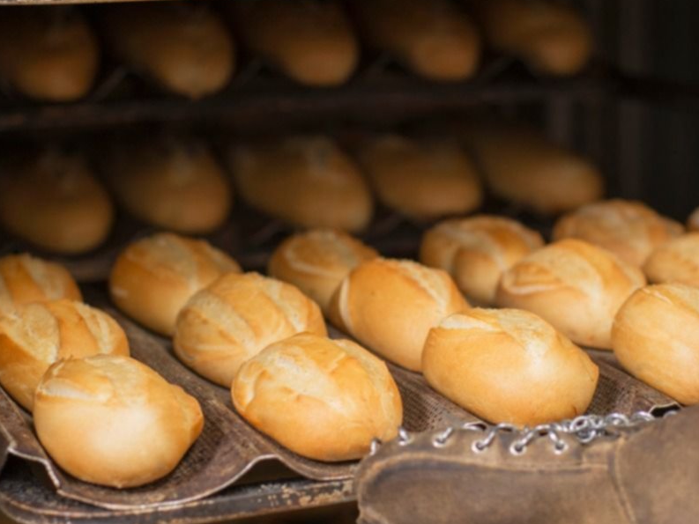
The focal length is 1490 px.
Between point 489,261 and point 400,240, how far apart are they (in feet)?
1.23

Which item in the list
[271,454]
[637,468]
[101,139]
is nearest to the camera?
[637,468]

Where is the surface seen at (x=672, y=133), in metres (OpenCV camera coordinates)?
(0.67, -0.27, 3.08)

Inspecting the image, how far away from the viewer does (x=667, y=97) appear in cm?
263

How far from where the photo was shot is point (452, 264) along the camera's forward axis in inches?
90.2

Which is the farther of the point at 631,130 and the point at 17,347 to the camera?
the point at 631,130

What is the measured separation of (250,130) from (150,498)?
1443 millimetres

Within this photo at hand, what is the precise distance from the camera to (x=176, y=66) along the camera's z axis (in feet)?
7.84

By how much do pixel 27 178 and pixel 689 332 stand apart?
1.18 meters

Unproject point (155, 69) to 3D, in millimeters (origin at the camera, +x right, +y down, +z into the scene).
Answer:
(-310, -309, 2406)

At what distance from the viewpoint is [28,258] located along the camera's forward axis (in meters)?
2.17

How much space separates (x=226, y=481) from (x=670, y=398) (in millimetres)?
583

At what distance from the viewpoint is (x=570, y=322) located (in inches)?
79.7

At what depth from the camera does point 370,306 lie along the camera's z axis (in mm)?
2018

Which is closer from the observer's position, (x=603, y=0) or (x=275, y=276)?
(x=275, y=276)

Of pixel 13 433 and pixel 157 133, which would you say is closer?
pixel 13 433

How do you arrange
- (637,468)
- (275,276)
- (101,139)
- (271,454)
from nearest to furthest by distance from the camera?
(637,468), (271,454), (275,276), (101,139)

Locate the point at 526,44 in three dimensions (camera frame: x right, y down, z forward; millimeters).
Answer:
(318, -390, 2665)

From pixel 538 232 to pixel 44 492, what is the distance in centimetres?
120

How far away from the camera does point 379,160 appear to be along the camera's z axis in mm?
2706

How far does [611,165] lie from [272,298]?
1398mm

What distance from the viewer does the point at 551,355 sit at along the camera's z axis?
1761 mm

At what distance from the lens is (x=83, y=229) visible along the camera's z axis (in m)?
2.40
